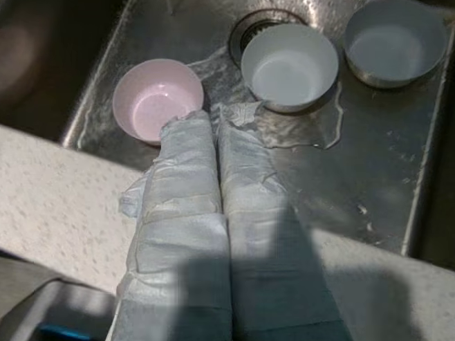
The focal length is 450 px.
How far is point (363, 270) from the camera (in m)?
0.308
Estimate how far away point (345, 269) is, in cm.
31.0
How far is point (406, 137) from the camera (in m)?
0.559
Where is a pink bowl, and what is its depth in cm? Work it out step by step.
Position in the image: (158, 99)
Edge pixels: (120, 127), (190, 67)
Span in pixels = sqrt((190 - 120)^2 + (127 - 67)^2) = 92 px
Actual span ≈ 12.4 cm
Depth = focal length * actual span / span in pixels = 450 * 12.4 / 92 = 60.7 cm
